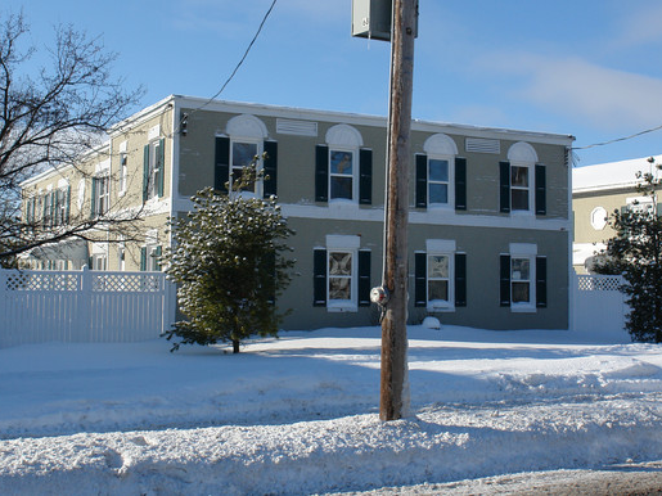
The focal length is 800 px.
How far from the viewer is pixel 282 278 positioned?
14970 mm

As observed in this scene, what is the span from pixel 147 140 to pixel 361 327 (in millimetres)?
7644

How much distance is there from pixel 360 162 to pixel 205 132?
4.36 meters

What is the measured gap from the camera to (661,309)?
64.3 ft

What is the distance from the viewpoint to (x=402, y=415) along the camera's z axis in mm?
8524

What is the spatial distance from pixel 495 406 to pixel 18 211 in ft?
24.0

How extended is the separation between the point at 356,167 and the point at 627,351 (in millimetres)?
8716

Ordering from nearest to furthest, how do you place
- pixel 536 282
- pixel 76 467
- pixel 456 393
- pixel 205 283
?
pixel 76 467
pixel 456 393
pixel 205 283
pixel 536 282

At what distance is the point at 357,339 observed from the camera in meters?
17.9

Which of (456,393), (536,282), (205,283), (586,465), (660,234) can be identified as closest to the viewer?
(586,465)

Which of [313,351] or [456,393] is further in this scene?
[313,351]

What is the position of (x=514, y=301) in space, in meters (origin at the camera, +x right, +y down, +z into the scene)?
(5.42, 1.57, 23.65)

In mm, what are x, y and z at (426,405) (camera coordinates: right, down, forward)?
(1276, 2114, 10752)

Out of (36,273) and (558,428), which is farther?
(36,273)

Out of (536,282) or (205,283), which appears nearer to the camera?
(205,283)

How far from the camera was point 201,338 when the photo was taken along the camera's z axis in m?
14.6

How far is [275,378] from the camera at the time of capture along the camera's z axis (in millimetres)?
11245

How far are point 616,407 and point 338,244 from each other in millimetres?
12181

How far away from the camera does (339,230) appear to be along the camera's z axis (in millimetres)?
21289

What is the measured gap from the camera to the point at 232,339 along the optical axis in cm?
1506

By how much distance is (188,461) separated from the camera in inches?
271

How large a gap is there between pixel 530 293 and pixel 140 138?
12157 mm

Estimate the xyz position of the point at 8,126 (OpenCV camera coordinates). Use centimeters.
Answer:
(-444, -167, 1090)
